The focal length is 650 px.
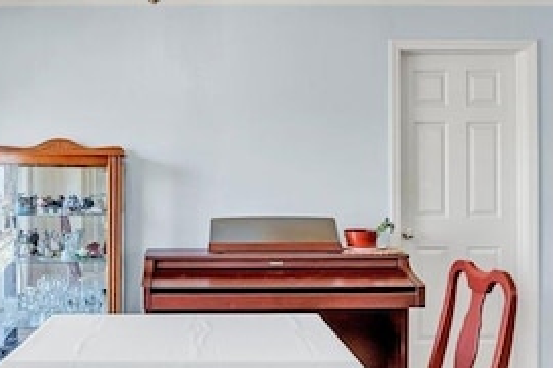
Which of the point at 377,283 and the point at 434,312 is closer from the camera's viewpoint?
the point at 377,283

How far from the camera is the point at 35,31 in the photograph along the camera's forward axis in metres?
3.55

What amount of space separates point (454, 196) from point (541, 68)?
2.84 ft

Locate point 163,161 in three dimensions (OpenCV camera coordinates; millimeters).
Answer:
(-646, -126, 3642)

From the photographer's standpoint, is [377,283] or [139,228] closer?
[377,283]

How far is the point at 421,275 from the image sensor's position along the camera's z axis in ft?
12.9

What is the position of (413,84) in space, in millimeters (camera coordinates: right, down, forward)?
(778, -579, 3930)

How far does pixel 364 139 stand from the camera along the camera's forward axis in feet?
12.4

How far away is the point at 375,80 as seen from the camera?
149 inches

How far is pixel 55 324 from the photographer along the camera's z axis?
2117 millimetres

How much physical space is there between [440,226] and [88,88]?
218cm

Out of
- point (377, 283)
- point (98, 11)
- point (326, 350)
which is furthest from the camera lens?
point (98, 11)

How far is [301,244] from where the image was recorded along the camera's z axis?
3.21m

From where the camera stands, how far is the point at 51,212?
3386 millimetres

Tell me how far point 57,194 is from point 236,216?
975mm

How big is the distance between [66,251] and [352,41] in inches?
77.7

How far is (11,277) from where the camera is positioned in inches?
133

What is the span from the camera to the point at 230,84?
369cm

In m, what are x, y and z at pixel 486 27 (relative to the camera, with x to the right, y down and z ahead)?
(1.17, -0.89, 3.88)

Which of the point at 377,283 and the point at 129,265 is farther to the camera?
the point at 129,265

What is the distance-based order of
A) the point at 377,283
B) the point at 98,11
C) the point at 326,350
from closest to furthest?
1. the point at 326,350
2. the point at 377,283
3. the point at 98,11

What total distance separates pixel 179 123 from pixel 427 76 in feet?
4.83

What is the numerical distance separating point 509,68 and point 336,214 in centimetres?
133
